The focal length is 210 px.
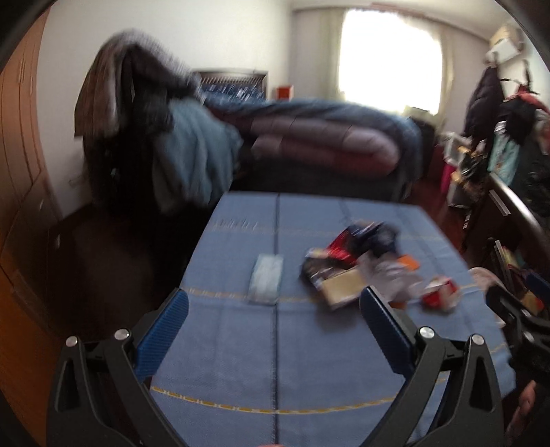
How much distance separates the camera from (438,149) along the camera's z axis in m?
1.957

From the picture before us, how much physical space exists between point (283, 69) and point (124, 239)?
3245 mm

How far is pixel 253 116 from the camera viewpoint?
794 millimetres

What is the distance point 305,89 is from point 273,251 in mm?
3421

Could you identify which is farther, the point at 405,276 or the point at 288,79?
the point at 288,79

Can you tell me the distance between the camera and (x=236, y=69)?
6.754 feet

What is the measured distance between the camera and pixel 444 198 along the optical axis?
1820 millimetres

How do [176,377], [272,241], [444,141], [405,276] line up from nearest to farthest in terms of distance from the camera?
[176,377], [405,276], [272,241], [444,141]

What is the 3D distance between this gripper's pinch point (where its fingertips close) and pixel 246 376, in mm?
154

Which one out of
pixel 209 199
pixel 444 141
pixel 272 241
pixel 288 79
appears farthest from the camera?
pixel 288 79

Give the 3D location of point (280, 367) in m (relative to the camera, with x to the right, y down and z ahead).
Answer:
(0.004, 0.162, 0.208)

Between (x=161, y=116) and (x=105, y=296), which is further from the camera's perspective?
(x=105, y=296)

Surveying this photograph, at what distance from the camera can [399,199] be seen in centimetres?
63.3

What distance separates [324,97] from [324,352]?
135.64 inches

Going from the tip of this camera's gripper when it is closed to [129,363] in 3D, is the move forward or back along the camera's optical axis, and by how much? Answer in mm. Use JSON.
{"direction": "back", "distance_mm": 84}

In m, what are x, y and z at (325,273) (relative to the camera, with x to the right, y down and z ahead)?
(0.071, 0.065, 0.296)

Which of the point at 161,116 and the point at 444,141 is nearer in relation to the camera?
the point at 161,116

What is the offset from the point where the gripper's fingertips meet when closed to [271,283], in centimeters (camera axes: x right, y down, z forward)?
(-0.8, 4.5, 16.5)

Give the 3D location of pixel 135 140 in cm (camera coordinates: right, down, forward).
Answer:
(-39.7, -24.7, 45.8)

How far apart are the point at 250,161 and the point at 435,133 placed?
2668mm

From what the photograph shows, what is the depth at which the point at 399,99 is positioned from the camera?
7.107 feet

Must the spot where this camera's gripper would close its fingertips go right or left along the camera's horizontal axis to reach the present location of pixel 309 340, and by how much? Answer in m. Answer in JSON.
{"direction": "right", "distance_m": 0.042}

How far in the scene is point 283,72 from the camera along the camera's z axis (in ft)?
8.915

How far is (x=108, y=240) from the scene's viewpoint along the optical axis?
3.625 feet

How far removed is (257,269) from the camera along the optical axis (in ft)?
1.043

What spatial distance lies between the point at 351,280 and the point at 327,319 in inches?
2.52

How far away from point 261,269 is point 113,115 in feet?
1.713
